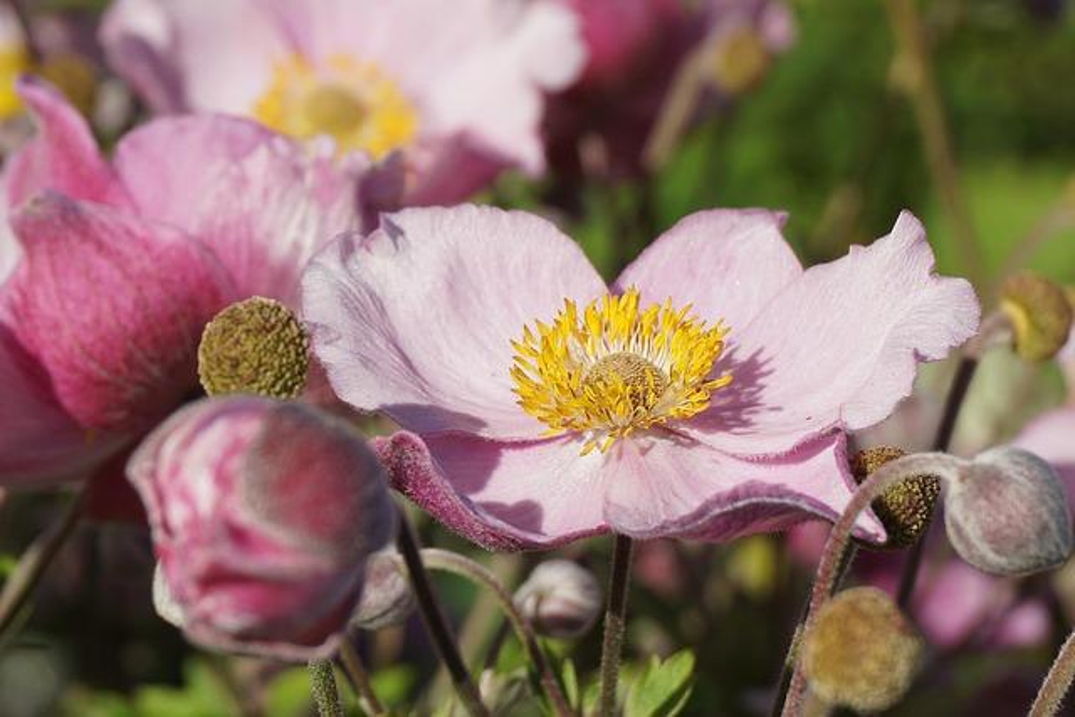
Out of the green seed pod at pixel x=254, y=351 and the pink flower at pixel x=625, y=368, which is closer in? green seed pod
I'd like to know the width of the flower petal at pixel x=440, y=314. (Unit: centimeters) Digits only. 2.4
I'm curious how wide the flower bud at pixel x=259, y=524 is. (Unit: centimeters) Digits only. 2.1
